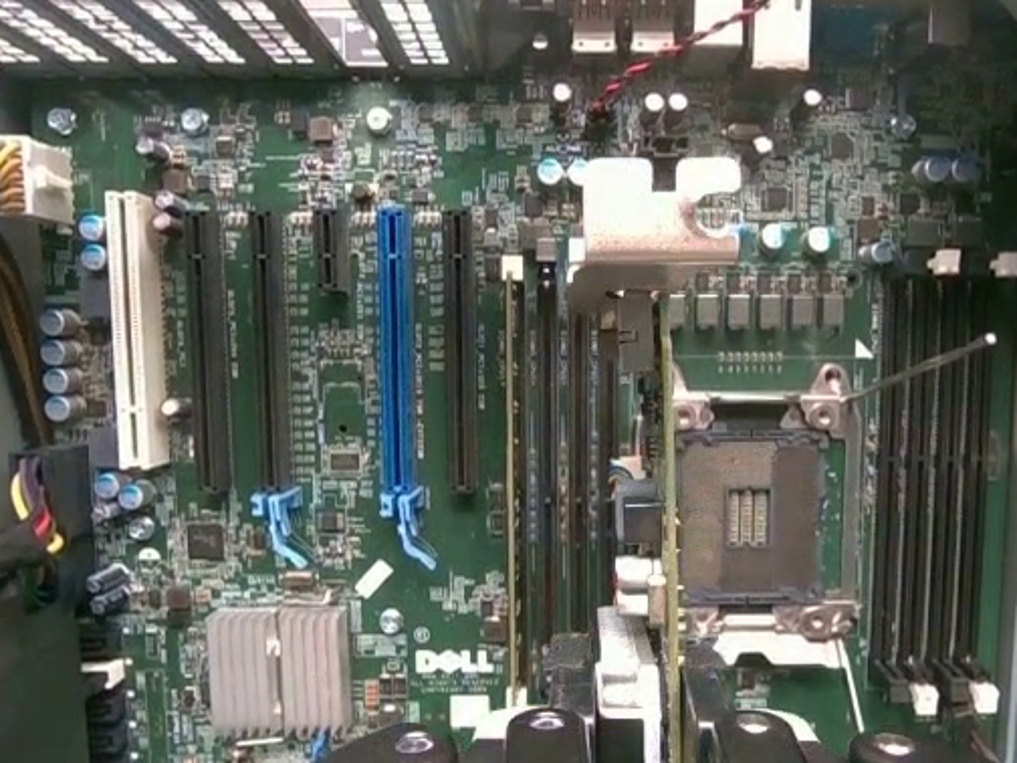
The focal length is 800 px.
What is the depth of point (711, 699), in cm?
12.3
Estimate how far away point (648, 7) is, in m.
0.24
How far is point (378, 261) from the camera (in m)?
0.25
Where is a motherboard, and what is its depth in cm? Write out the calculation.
Position in the image: (390, 457)
Edge pixels: (93, 456), (1010, 376)
Apparent size = √((1010 - 93)² + (456 - 376)²) = 920 px
True size ≈ 30.7 cm
Depth = focal length × true size / apparent size = 800 × 30.7 / 920 = 26.7 cm
